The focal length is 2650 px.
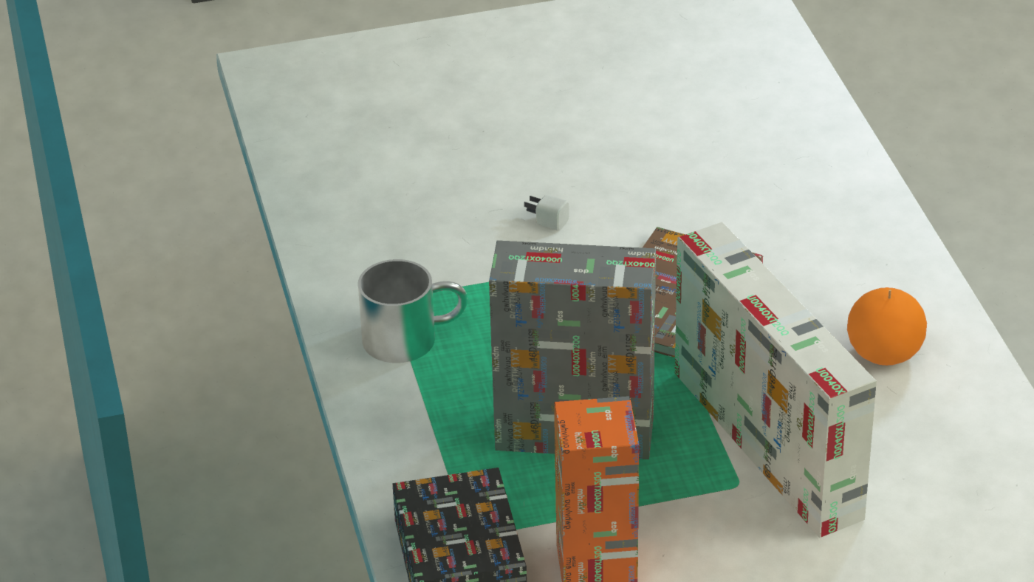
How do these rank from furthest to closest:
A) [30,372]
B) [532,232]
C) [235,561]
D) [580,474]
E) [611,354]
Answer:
[30,372], [235,561], [532,232], [611,354], [580,474]

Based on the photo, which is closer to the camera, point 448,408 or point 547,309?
point 547,309

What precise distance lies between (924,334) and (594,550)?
47.5cm

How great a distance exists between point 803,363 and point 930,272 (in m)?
0.438

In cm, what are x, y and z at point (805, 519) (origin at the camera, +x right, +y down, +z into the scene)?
(28.1, 22.2, 258.1)

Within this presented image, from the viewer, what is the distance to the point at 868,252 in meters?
2.910

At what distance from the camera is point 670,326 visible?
279.7cm

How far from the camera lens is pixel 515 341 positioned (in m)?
2.578

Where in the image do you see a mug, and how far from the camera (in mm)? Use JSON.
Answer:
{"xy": [402, 309], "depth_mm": 2737}

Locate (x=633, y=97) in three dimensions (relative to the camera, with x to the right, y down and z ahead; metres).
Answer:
(0.138, -0.229, 3.148)

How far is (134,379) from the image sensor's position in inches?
145.97

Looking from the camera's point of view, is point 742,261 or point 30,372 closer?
point 742,261

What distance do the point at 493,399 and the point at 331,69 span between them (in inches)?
28.36

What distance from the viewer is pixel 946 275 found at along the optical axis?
2875mm

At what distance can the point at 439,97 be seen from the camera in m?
3.157

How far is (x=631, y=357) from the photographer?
257.4 cm

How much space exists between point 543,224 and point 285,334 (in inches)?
35.93

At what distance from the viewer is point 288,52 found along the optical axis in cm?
323.9
